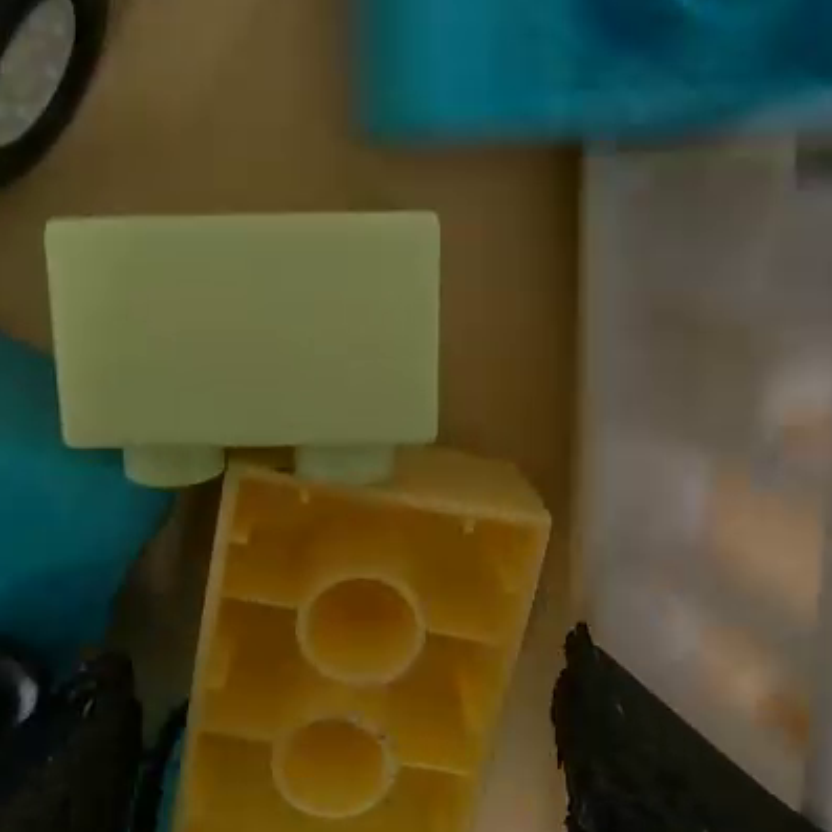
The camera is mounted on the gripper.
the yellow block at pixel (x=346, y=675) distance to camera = 3 in
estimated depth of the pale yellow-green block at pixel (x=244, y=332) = 3 in
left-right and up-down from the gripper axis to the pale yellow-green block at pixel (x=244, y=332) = 0 in left, then 2 in up
